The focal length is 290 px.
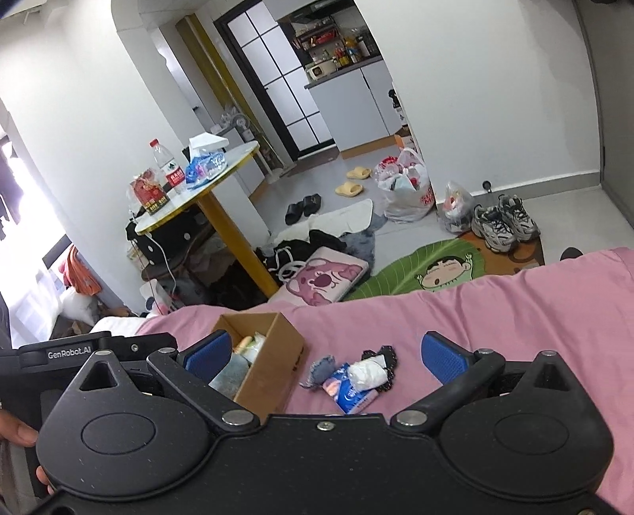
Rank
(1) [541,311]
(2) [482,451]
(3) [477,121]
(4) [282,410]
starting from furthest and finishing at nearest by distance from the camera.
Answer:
1. (3) [477,121]
2. (4) [282,410]
3. (1) [541,311]
4. (2) [482,451]

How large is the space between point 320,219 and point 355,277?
0.711 meters

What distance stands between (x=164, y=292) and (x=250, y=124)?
2.161 meters

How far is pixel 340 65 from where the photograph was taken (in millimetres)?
2115

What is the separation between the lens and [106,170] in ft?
4.118

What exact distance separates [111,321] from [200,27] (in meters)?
3.020

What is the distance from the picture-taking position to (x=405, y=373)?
37.1 cm

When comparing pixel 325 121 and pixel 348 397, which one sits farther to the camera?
pixel 325 121

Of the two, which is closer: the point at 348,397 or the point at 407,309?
the point at 348,397

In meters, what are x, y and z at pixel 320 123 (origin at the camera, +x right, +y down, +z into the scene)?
(-0.046, -1.422, 2.792)

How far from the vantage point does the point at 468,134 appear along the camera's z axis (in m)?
1.064

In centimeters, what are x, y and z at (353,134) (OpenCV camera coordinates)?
(23.9, -107.9, 232.5)

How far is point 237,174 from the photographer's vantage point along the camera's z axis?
101.90 inches

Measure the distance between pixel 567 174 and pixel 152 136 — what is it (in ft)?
7.031

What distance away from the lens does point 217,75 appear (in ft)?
8.238

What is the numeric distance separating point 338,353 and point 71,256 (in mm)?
2188

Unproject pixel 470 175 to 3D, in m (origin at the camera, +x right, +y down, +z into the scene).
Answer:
(0.653, -0.390, 1.181)

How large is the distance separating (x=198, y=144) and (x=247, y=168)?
6.775 ft

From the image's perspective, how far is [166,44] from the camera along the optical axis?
202.1cm

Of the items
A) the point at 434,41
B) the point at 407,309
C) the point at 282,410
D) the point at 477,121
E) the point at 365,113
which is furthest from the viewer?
the point at 365,113

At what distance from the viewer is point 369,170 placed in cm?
200.6

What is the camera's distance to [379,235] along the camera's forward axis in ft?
4.721

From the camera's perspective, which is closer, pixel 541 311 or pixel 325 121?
pixel 541 311
